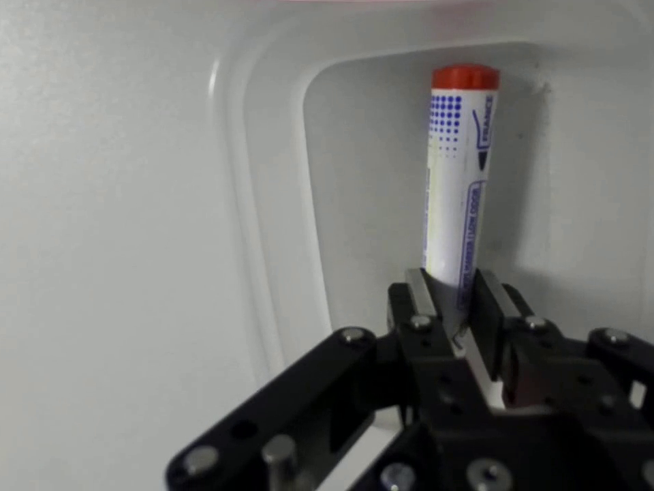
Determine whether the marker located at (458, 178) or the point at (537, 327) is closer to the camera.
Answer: The point at (537, 327) is the nearer one.
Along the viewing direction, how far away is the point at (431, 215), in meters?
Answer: Somewhere near 0.156 m.
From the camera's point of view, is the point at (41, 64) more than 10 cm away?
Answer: Yes.
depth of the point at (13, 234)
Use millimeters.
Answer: Maybe 189 mm.
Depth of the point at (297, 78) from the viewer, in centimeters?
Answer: 16.7 cm or so.
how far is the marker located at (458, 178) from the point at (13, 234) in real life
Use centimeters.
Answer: About 15.8 cm.
